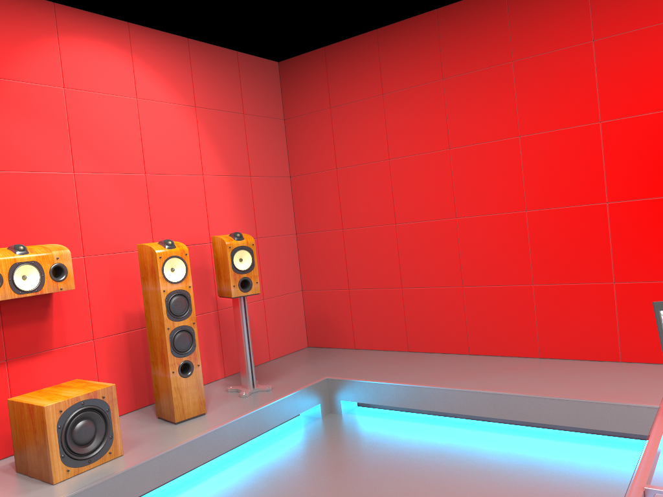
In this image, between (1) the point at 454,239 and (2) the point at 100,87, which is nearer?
(2) the point at 100,87

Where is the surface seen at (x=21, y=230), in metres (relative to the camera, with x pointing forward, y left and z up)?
(3.13, 1.69, 0.10)

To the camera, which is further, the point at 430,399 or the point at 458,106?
the point at 458,106

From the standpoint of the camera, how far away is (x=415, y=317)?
4410mm

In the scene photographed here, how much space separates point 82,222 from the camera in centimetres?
342

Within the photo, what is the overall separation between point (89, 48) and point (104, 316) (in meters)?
1.65

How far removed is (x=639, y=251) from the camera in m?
3.48

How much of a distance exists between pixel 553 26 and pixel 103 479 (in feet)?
11.9

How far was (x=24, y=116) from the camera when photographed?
10.4 feet

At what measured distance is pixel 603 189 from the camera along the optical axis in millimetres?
3562

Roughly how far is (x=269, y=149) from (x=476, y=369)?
242 centimetres

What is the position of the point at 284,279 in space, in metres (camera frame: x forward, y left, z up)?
(4.86, 0.40, -0.26)

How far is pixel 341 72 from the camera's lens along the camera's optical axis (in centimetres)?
461

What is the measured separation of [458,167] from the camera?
410 cm

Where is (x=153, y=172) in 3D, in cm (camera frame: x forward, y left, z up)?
(385, 119, 51)

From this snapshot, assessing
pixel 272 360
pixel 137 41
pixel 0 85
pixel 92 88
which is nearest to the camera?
pixel 0 85

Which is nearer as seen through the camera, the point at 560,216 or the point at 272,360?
the point at 560,216

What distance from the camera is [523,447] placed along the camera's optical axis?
306 cm

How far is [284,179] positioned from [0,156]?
2326 millimetres

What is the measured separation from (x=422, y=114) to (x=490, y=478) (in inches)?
101

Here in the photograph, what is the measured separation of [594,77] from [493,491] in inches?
98.7

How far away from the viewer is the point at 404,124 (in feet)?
14.2

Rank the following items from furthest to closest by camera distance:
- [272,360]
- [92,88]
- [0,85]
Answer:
1. [272,360]
2. [92,88]
3. [0,85]
